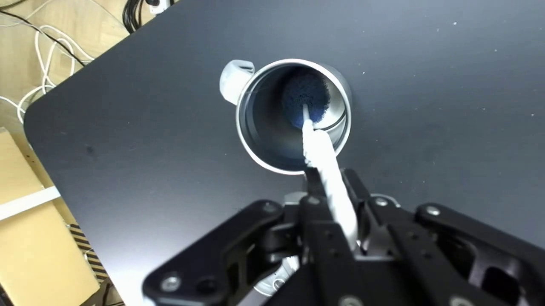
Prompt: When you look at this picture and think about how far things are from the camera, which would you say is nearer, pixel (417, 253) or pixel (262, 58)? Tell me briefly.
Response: Going with pixel (417, 253).

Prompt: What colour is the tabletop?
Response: Black

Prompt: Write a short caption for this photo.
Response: Gripper putting a brush into a cup

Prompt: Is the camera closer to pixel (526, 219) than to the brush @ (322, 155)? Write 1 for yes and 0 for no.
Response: 0

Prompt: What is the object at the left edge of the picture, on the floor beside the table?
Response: It looks like a cardboard box with a white strip across it.

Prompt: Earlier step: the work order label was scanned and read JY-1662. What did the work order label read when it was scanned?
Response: JY-1662

